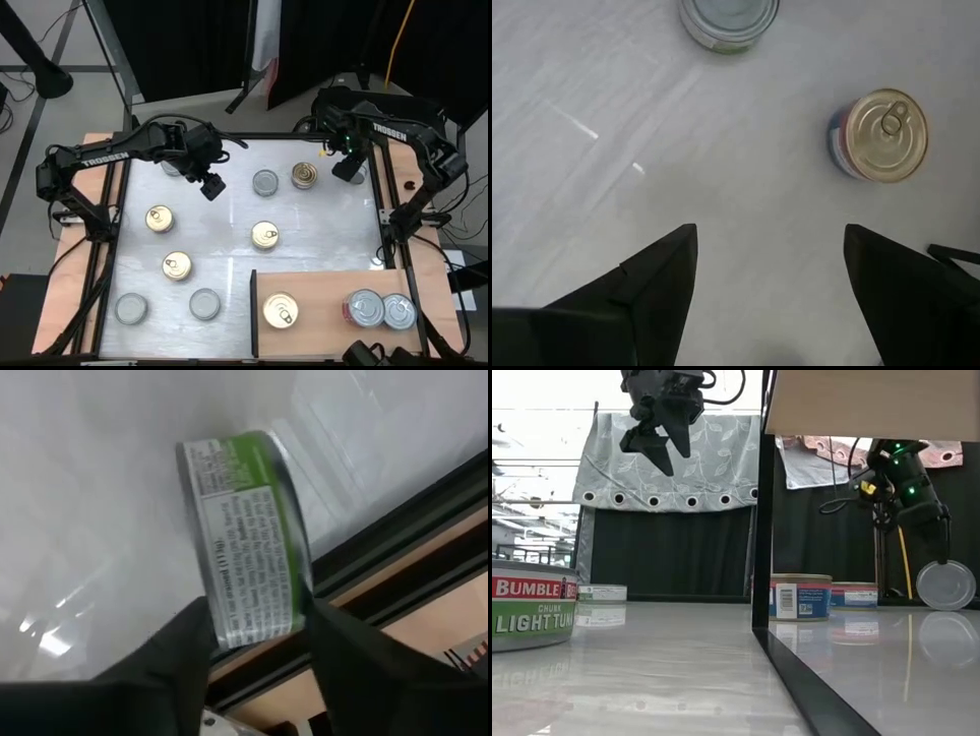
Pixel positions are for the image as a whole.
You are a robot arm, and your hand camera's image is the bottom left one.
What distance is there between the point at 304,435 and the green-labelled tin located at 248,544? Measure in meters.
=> 0.090 m
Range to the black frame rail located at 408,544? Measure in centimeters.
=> 19.6 cm
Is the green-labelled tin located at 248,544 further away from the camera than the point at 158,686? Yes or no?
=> yes
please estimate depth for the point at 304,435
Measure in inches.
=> 6.4 in
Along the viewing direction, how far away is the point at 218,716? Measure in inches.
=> 10.5 in
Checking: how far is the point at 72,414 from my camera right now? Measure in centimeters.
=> 13.9 cm
